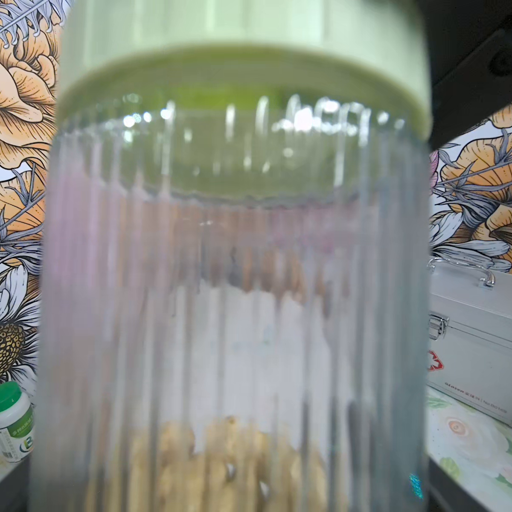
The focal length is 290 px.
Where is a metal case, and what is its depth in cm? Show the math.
Pixel: (493, 336)
Edges: (472, 407), (503, 273)
Size in pixels = sqrt((503 - 472)**2 + (407 - 273)**2) = 138 px
Actual size ~ 21.3 cm
Distance from the camera = focal length * actual size / size in pixels = 290 * 21.3 / 138 = 44.8 cm
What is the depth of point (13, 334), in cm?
47.6
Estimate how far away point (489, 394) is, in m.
0.437
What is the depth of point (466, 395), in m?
0.458
